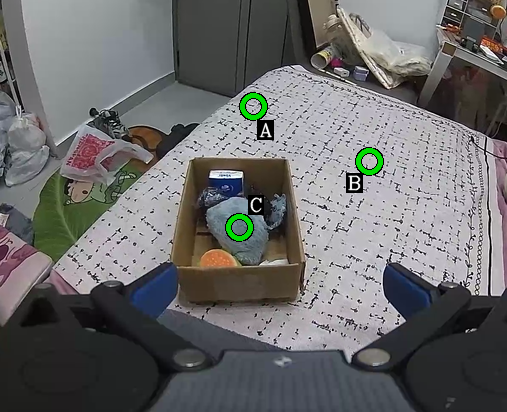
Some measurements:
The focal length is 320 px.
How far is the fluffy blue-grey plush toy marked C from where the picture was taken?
42.0 cm.
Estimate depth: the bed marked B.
62.8 cm.
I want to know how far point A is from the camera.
75.9 cm.
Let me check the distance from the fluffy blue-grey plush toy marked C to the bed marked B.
35.8 cm.
